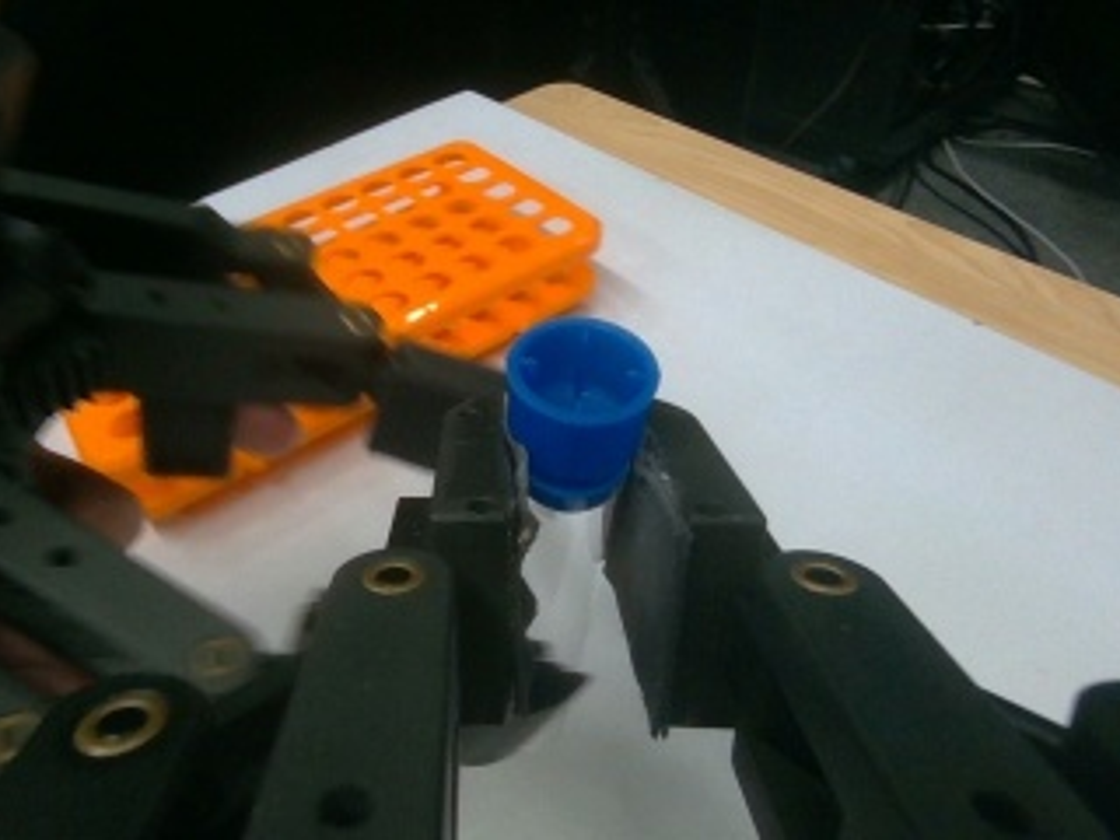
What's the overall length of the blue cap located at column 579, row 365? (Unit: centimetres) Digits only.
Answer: 1.9
